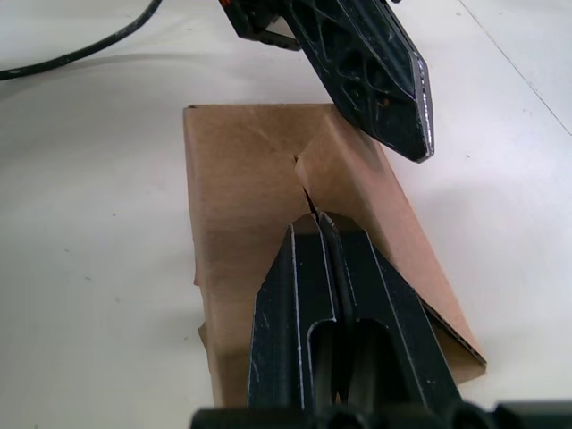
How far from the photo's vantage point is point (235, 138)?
120mm

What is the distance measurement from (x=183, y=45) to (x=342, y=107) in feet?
0.442

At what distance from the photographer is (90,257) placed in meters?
0.135

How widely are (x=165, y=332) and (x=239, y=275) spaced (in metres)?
0.049

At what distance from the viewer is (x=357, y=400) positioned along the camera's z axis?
0.063m

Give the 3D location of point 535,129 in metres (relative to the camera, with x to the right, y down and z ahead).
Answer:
(0.161, -0.054, 0.223)

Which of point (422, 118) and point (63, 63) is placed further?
point (63, 63)

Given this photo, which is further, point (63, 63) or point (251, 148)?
point (63, 63)

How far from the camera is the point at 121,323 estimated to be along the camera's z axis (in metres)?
0.124

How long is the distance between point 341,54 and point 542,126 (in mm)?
190

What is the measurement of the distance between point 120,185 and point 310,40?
101 millimetres

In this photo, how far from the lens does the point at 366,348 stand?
6.1cm

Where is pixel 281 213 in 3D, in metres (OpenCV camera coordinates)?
(-0.001, 0.000, 0.110)

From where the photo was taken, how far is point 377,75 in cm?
10.4

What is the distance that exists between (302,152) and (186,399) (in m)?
0.091

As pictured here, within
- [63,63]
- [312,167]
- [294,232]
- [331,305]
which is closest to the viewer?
[331,305]

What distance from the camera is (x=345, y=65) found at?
108 mm

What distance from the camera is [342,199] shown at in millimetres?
108

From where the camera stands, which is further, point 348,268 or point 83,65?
point 83,65

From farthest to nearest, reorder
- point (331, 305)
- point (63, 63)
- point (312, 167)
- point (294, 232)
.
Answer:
point (63, 63)
point (312, 167)
point (294, 232)
point (331, 305)

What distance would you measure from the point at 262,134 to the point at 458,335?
8.6 cm

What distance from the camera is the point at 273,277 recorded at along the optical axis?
6.9 centimetres

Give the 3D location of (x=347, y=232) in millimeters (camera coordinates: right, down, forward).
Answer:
(14, 5, 82)
